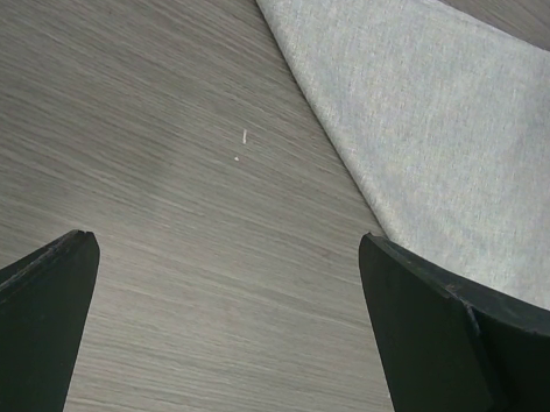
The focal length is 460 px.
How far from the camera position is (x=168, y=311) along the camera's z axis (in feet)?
1.08

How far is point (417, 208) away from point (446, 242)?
0.164 feet

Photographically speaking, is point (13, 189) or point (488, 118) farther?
point (488, 118)

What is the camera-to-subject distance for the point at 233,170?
0.34 meters

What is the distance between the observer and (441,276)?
0.11 metres

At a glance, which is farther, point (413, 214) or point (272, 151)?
point (413, 214)

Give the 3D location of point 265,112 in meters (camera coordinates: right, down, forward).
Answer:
(-0.008, -0.071, 0.343)

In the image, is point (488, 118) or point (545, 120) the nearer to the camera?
point (488, 118)

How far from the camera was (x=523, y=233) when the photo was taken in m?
0.49

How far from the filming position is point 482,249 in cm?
46.3

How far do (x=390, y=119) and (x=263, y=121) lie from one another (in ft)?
0.39

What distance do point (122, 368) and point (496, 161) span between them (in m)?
0.38

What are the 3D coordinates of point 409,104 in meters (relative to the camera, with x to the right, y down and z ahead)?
(0.116, -0.088, 0.401)

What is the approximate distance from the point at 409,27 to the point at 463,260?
8.74 inches

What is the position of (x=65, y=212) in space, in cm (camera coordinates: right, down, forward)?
(-13.7, 0.4, 28.9)

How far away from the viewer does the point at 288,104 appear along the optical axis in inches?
13.81

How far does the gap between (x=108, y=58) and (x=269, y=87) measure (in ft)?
0.39

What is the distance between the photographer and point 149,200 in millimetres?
312

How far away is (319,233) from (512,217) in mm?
224

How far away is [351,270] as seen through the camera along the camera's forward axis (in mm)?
397

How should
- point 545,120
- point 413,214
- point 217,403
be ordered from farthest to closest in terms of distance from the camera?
point 545,120
point 413,214
point 217,403

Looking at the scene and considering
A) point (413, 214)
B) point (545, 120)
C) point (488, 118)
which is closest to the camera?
point (413, 214)

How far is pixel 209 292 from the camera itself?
0.34 meters
